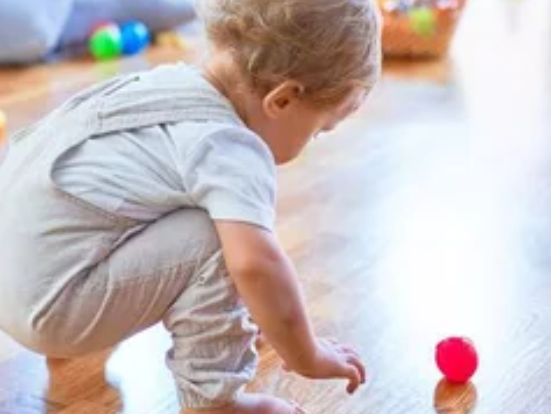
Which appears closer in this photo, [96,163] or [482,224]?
[96,163]

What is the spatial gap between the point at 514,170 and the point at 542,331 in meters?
0.62

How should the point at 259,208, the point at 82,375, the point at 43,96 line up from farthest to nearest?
the point at 43,96 → the point at 82,375 → the point at 259,208

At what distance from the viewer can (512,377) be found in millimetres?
1412

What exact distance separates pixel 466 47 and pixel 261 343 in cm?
160

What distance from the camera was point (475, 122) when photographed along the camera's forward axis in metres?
2.39

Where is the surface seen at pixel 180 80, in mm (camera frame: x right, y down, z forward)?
(-83, -110, 1256)

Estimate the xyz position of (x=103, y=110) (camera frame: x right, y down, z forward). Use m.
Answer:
(-0.15, -0.08, 1.27)

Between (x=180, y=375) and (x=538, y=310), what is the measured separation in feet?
1.60

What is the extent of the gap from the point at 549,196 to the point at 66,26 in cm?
126

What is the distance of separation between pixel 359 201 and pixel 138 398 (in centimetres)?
68

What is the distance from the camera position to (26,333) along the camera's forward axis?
1316 millimetres

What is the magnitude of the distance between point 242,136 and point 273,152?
0.09 meters

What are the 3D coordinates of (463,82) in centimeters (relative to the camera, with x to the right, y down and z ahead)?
(35, -23, 268)

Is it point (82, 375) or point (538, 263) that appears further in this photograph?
point (538, 263)

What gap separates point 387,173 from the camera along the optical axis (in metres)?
2.11

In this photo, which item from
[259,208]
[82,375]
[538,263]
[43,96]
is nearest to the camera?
[259,208]

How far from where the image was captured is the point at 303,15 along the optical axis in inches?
46.8

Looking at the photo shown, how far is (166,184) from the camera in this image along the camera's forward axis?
1234 millimetres

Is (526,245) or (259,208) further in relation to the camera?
(526,245)

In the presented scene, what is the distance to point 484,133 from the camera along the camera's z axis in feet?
7.59

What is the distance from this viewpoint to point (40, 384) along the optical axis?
1403 millimetres

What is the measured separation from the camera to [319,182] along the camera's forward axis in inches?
81.4
